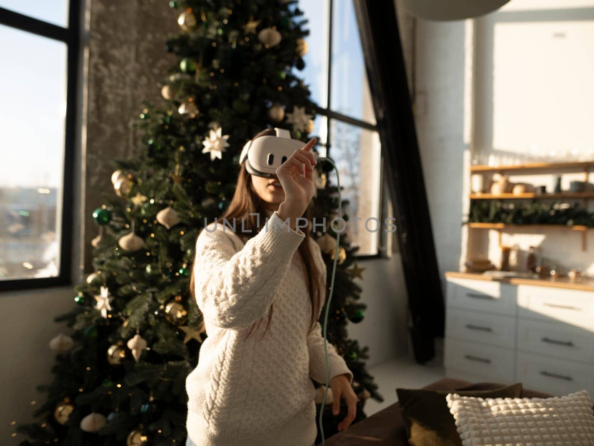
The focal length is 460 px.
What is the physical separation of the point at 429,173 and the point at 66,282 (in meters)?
3.20

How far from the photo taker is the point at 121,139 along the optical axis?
91.0 inches

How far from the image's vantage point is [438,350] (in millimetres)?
4182

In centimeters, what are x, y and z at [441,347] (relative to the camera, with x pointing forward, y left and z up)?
(417, -132, -113)

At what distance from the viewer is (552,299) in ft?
10.3

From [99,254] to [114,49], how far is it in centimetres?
105

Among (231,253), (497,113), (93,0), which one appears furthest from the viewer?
(497,113)

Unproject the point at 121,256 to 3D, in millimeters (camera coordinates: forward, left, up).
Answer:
(1837, 704, -134)

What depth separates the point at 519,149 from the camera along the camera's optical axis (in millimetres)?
3879

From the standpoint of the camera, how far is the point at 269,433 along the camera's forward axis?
3.17 feet

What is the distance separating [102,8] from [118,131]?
59 cm

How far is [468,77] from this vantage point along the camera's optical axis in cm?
404

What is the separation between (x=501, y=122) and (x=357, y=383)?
2927mm

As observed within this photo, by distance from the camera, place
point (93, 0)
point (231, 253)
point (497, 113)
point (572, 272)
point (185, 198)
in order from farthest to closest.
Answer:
point (497, 113) > point (572, 272) > point (93, 0) > point (185, 198) > point (231, 253)

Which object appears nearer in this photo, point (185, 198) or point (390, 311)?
point (185, 198)

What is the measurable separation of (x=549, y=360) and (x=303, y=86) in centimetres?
255

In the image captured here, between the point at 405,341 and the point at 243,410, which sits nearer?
the point at 243,410

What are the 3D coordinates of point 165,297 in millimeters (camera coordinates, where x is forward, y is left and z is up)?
(1655, 476, -271)

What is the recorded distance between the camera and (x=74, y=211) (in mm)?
2243

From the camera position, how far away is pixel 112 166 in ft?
7.49

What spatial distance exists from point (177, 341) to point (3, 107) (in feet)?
4.50

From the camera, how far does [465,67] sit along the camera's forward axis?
4072 millimetres

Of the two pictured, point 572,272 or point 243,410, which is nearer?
point 243,410
